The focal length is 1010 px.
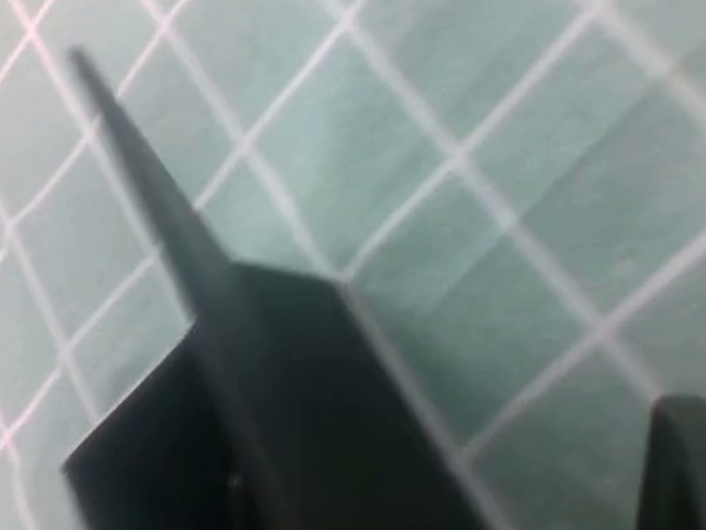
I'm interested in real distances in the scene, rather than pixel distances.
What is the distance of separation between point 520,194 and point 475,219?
1.2cm

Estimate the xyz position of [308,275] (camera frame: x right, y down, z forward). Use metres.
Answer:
(-0.011, 0.003, 0.253)

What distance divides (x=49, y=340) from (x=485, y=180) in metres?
0.165

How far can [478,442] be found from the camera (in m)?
0.215

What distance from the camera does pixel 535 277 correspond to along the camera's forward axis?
213 mm

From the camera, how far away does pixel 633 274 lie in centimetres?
19.9

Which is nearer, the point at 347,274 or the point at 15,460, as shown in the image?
the point at 347,274

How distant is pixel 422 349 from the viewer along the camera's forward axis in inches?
8.98

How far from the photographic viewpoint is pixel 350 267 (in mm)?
246

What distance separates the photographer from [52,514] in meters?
0.304

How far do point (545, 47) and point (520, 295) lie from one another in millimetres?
54

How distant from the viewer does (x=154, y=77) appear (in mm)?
309

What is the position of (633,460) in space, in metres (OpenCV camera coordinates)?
(0.053, 0.037, 0.193)

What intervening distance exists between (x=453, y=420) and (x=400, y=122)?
73mm

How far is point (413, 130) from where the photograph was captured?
241mm

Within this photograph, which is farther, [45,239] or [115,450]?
[45,239]

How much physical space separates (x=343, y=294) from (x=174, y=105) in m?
0.093

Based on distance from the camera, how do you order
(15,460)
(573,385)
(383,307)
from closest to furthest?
(573,385)
(383,307)
(15,460)

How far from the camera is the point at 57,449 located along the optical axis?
0.309 m

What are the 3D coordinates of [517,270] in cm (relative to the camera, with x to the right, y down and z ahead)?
(3.5, 0.1, 21.6)

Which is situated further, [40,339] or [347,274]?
[40,339]

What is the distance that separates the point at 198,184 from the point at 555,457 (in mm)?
135

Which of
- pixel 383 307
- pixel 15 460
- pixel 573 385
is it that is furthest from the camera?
pixel 15 460
